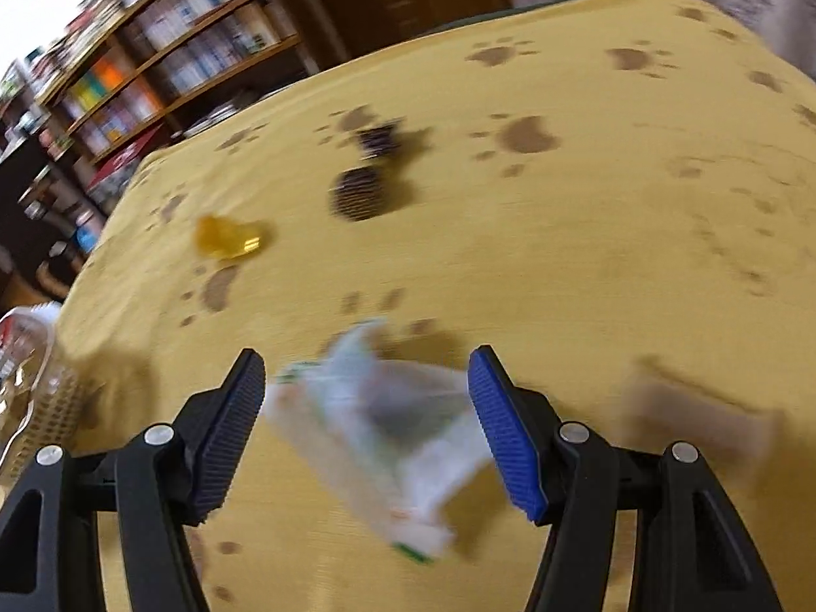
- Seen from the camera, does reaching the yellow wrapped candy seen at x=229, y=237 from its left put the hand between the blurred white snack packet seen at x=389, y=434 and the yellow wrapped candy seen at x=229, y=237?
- no
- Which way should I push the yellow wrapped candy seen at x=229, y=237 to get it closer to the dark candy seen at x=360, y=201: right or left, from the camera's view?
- right
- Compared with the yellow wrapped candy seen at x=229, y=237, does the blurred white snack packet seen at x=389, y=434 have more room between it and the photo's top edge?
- yes
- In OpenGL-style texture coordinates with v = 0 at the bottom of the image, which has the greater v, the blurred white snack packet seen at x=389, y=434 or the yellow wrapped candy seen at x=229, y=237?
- the yellow wrapped candy
